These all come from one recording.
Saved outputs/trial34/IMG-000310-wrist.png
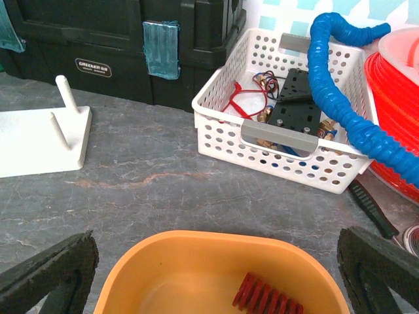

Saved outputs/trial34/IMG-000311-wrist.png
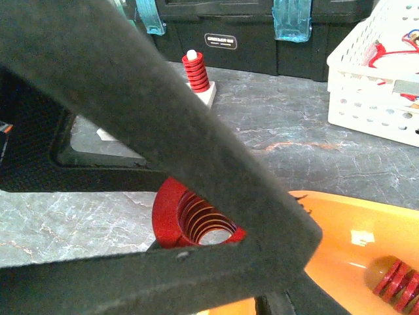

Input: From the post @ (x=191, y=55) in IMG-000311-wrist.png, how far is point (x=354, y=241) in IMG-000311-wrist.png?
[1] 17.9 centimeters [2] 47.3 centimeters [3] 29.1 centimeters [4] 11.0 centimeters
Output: 3
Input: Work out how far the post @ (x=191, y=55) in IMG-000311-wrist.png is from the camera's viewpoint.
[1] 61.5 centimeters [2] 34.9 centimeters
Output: 2
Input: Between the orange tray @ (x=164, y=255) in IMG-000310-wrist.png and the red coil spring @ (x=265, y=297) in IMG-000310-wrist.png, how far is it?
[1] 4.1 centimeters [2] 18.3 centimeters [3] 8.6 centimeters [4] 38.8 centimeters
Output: 3
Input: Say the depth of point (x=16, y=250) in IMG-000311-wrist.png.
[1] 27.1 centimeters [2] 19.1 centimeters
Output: 1
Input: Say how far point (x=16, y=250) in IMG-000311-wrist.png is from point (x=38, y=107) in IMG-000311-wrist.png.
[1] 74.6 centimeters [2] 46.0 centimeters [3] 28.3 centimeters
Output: 3
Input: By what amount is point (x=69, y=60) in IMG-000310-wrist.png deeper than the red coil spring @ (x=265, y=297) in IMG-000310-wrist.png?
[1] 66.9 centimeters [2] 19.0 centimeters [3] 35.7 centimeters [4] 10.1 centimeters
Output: 2
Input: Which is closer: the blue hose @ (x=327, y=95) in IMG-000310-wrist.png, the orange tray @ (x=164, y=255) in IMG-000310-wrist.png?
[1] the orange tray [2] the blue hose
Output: 1
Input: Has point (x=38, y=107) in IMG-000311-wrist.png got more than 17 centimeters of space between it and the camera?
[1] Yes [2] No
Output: 2
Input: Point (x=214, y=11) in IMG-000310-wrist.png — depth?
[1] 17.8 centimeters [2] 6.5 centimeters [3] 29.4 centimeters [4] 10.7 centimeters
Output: 3
